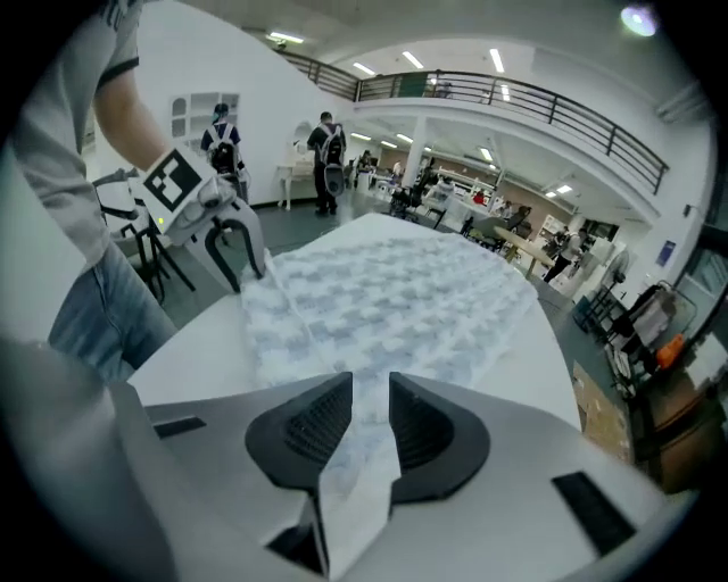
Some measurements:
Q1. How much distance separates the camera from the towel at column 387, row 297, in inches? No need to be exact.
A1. Approximately 10 in

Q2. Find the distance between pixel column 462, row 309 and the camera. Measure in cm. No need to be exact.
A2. Approximately 26 cm

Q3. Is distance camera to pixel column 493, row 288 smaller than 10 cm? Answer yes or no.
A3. No

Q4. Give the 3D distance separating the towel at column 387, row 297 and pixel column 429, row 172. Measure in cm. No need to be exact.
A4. Approximately 441 cm

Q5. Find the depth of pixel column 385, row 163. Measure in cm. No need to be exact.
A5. Approximately 499 cm

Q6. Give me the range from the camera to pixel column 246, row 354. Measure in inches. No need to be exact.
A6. Approximately 6 in

